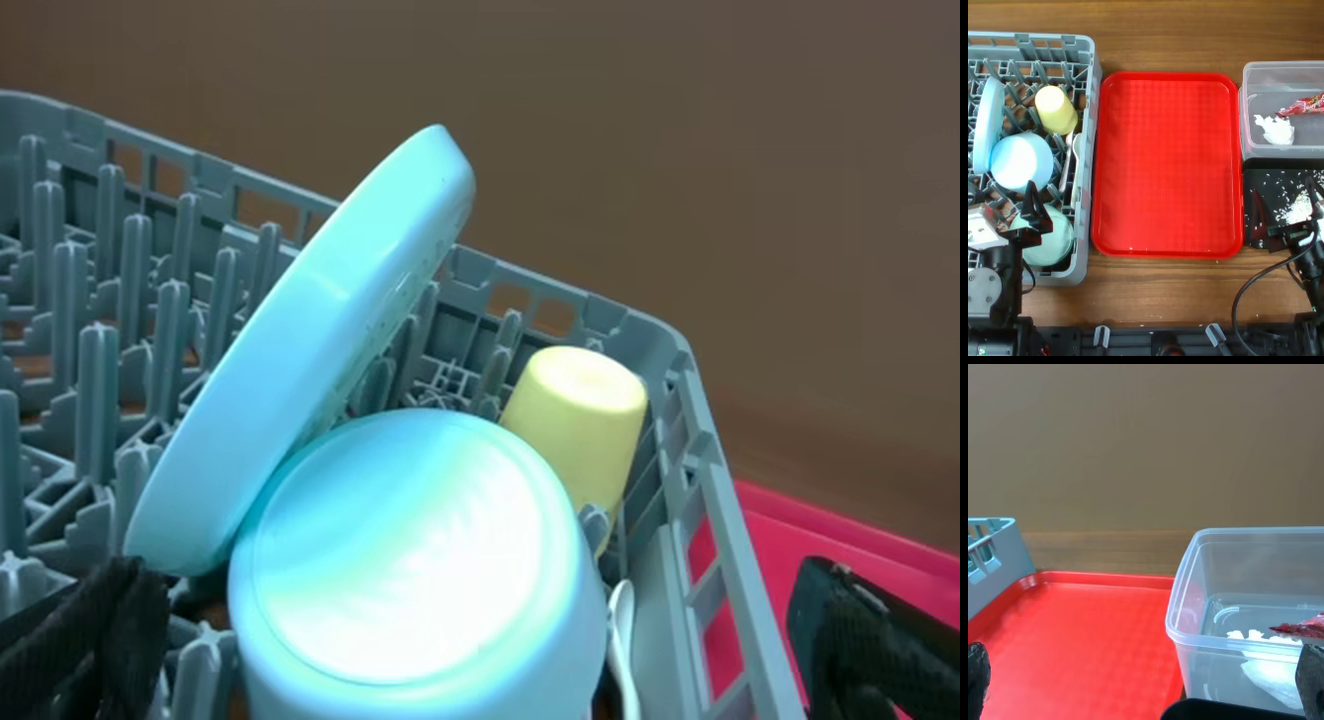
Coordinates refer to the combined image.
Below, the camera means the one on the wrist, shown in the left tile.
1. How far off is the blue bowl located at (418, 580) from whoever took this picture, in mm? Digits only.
169
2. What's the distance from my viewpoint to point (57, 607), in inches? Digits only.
2.9
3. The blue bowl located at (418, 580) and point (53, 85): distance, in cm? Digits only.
61.6
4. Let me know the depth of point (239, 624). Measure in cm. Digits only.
16.7
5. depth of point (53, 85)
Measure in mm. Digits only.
567
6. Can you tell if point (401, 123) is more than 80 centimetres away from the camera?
nope
